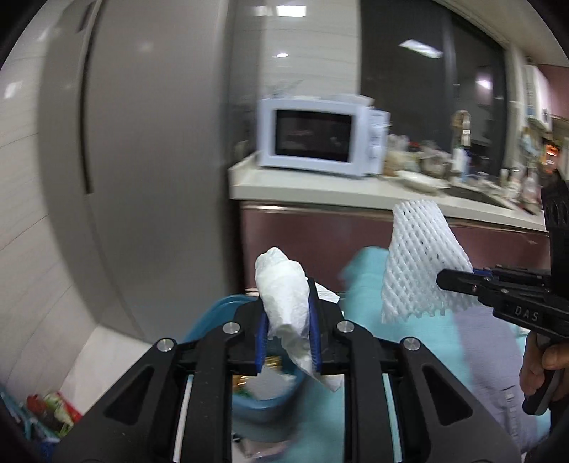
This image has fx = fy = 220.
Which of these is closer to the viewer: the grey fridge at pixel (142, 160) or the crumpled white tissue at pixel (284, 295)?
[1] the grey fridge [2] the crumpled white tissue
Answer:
[2] the crumpled white tissue
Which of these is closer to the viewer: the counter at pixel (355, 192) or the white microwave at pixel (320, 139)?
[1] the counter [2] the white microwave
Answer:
[1] the counter
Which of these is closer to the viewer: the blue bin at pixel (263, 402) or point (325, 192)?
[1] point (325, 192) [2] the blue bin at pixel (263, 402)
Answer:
[2] the blue bin at pixel (263, 402)
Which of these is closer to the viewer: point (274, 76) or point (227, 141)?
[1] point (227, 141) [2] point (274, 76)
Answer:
[1] point (227, 141)
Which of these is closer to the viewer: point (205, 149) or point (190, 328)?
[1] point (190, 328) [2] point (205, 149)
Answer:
[2] point (205, 149)
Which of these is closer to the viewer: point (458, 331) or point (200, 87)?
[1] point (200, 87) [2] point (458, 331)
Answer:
[2] point (458, 331)
